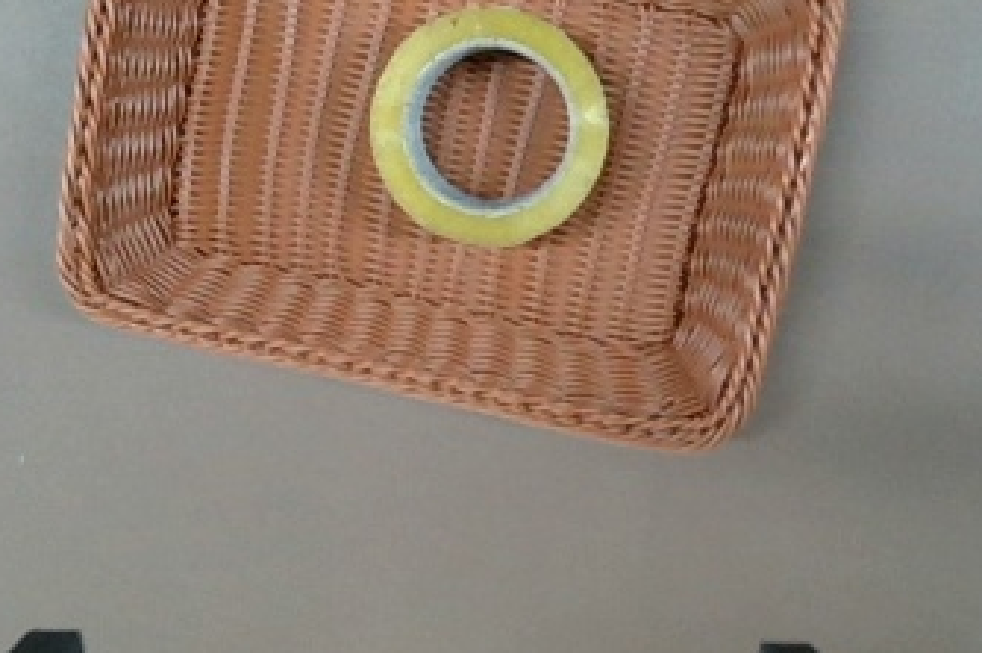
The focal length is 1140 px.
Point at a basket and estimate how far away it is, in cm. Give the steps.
Location: (130, 142)
Edge pixels: (82, 54), (803, 210)
Span in the image = sqrt((803 - 82)**2 + (210 - 54)**2) = 738 px
Physical span ~ 34.8 cm
Depth = focal length * physical span / span in the image = 1140 * 34.8 / 738 = 53.8 cm
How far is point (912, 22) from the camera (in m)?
0.571
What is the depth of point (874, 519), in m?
0.603
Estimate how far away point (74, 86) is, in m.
0.599
